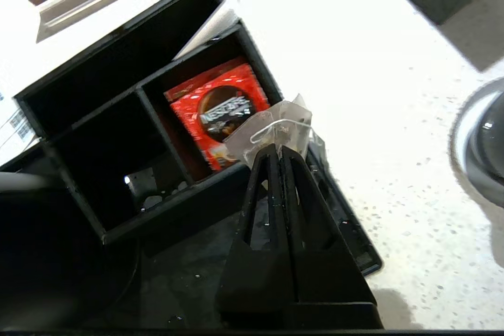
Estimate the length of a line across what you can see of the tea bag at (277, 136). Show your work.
Physical size ≈ 4.3 cm
Edges: (234, 158), (311, 120)
Size in pixels = √((311 − 234)² + (158 − 120)²) = 86 px
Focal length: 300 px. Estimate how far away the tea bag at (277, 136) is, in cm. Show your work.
Depth = focal length × physical size / size in pixels = 300 × 4.3 / 86 = 15.0 cm
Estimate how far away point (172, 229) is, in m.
0.27
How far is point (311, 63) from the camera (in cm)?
27.1
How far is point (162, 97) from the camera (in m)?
0.22
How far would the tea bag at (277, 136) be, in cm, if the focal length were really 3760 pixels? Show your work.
Depth = focal length × physical size / size in pixels = 3760 × 4.3 / 86 = 188.0 cm
